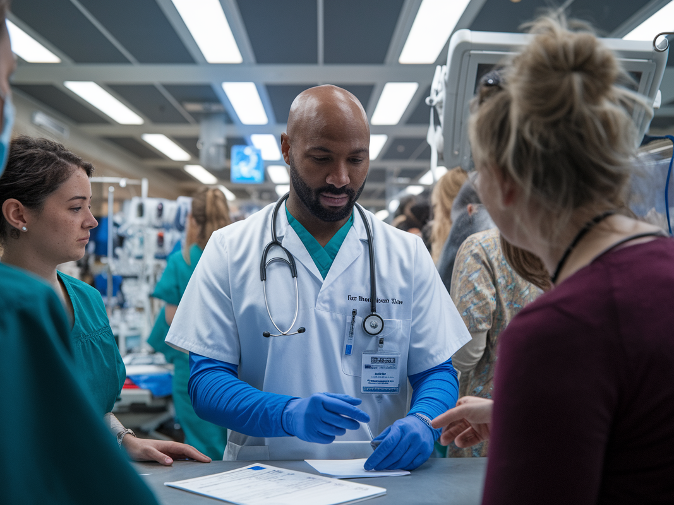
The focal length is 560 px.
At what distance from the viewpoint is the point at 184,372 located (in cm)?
330

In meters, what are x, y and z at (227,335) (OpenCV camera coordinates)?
(-0.29, 0.22, 1.46)

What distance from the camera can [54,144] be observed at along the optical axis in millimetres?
1598

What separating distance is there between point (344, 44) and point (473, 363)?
162 inches

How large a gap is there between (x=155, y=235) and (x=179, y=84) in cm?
212

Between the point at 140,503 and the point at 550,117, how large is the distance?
66 cm

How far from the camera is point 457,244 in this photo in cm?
231

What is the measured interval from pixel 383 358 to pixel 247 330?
36 cm

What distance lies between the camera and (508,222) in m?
0.85

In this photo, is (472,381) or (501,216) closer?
(501,216)

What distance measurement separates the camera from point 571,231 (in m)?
0.77

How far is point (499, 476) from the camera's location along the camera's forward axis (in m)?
0.66

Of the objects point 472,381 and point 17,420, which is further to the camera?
point 472,381

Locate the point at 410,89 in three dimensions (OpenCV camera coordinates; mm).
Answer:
(856, -1911, 6544)

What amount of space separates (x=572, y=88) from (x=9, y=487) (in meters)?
0.75

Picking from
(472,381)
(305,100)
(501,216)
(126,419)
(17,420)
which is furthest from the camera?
(126,419)

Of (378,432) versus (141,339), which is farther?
(141,339)

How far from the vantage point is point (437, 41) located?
519 centimetres

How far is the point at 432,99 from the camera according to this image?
2296mm

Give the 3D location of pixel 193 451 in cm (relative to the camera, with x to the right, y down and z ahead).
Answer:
(-33, 46, 127)

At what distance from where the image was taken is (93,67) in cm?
593

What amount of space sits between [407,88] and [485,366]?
5098 millimetres

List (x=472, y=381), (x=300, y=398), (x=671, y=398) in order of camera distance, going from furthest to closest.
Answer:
(x=472, y=381)
(x=300, y=398)
(x=671, y=398)
